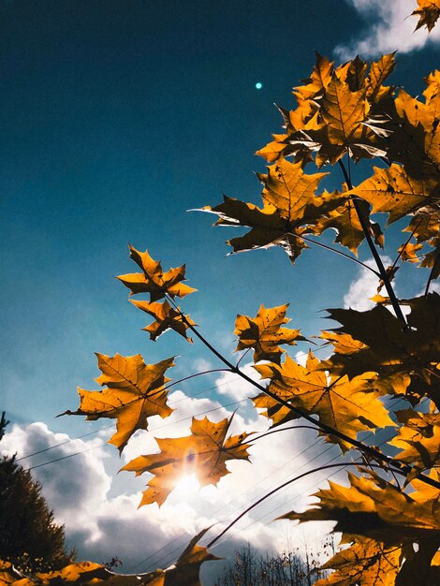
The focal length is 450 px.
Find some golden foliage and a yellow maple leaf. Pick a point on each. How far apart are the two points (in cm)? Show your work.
Golden foliage: pixel (190, 458), depth ≈ 48.2 cm
Yellow maple leaf: pixel (328, 396), depth ≈ 45.9 cm
Gap in the image plane ≈ 16.0 cm
Depth gap = 48.2 - 45.9 = 2.3 cm
Total distance = √(gap in the image plane² + depth gap²) = √(16.0² + 2.3²) = 16.2 cm
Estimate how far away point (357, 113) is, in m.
0.421
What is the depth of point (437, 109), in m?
0.357
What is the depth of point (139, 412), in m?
0.499
